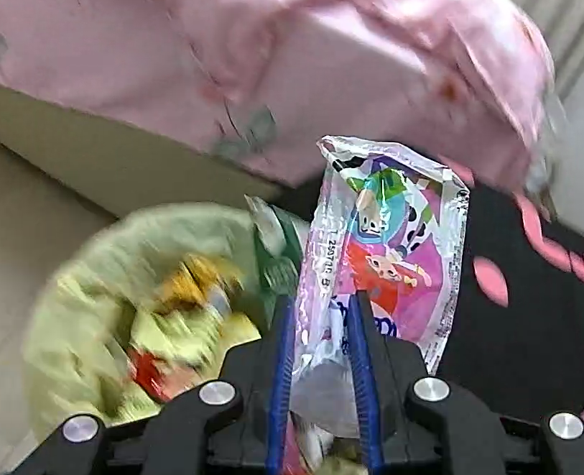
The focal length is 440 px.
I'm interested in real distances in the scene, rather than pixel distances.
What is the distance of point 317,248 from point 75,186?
0.87 metres

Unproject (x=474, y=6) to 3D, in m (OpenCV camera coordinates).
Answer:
(0.237, -0.300, 0.484)

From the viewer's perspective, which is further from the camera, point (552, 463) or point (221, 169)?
point (221, 169)

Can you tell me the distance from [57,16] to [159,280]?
629mm

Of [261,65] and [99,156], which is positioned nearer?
[261,65]

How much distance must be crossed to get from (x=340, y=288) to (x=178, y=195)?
26.97 inches

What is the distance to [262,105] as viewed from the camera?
608mm

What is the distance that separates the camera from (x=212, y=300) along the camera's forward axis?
0.824ft

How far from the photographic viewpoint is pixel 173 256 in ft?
0.89

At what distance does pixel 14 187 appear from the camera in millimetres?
842

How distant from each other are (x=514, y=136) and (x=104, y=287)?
0.52 meters

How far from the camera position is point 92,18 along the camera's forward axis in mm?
598

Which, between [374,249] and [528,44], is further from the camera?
[528,44]

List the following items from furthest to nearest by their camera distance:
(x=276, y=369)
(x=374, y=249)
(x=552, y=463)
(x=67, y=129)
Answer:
(x=67, y=129) → (x=374, y=249) → (x=276, y=369) → (x=552, y=463)

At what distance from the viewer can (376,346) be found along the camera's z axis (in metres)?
0.09

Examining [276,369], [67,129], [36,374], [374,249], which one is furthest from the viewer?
[67,129]

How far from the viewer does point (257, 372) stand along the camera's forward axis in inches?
3.44

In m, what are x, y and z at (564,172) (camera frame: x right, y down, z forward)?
(1.235, -0.279, 1.717)

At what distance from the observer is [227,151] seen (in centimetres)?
66.9

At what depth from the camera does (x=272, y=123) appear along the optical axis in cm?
62.1

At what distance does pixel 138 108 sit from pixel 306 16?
321mm

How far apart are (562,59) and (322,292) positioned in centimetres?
245.0

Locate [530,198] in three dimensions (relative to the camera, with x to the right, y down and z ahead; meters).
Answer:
(1.078, -0.162, 1.789)
